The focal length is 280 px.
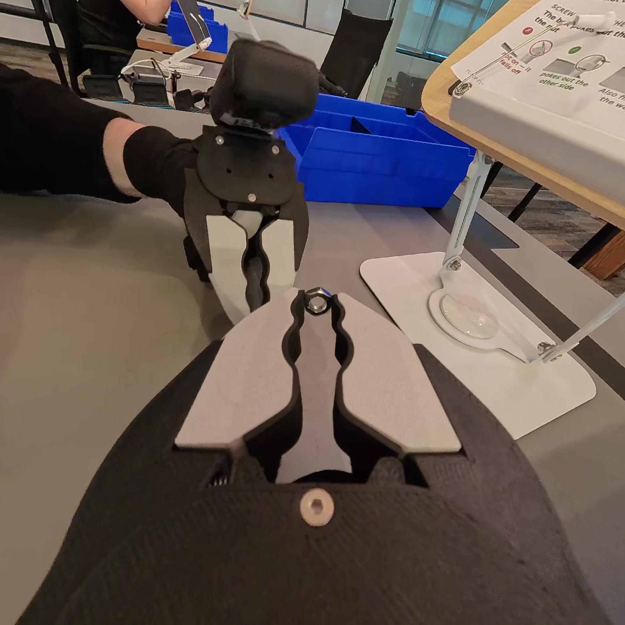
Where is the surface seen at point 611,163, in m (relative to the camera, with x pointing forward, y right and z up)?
(0.141, 0.154, 0.077)

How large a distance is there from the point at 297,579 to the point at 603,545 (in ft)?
0.84

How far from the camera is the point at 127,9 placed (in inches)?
61.17

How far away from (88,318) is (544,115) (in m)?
0.34

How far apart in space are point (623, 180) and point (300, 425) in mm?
201

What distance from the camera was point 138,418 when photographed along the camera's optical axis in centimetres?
7.1

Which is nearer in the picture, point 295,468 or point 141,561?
point 141,561

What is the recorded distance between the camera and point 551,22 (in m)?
0.21

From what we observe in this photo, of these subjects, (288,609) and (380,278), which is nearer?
(288,609)

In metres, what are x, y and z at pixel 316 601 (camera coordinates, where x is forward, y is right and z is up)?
(0.040, 0.001, -0.042)

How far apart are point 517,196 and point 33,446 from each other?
395.5 cm

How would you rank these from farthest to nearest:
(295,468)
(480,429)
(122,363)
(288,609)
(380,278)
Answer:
(380,278) > (122,363) > (295,468) > (480,429) > (288,609)

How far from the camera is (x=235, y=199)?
20.2 centimetres

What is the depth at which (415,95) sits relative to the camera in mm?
4637

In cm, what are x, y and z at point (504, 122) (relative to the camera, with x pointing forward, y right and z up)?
(18.6, 12.9, 12.8)

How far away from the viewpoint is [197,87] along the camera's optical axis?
1070mm

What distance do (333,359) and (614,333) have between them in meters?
0.36

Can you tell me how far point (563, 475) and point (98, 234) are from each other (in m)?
0.46

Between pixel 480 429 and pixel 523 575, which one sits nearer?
pixel 523 575

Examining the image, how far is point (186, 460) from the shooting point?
2.44 inches

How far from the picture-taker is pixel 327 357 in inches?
9.41

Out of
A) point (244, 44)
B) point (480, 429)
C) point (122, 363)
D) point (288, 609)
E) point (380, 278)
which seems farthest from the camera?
point (380, 278)

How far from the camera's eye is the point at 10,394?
6.98 inches
